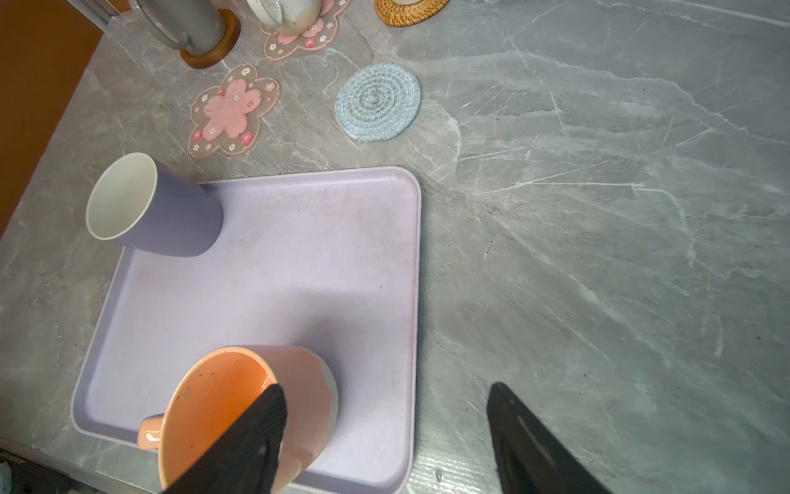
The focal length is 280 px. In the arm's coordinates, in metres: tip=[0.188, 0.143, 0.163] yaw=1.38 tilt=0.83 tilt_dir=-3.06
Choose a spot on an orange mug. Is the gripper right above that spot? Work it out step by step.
Orange mug: pixel (205, 406)
Spot straight below the gripper: (434, 362)
Gap right in the picture ≈ -0.155 m
Gap up in the picture ≈ -0.024 m
Picture right, in the arm's axes = (cos(yaw), sin(yaw)) = (cos(1.38), sin(1.38)) = (0.190, 0.982)
Picture up, in the arm's axes = (-sin(yaw), cos(yaw)) = (-0.982, 0.190)
Move = gap right * picture right + gap up * picture up = -0.155 * (0.190, 0.982) + (-0.024) * (-0.982, 0.190) = (-0.006, -0.157) m
Target = tip + move = (0.188, 0.143) + (-0.006, -0.157) = (0.182, -0.014) m
Distance to move = sqrt((-0.006)^2 + (-0.157)^2) = 0.157 m
Lined up (within 0.02 m)? 0.157 >= 0.02, so no
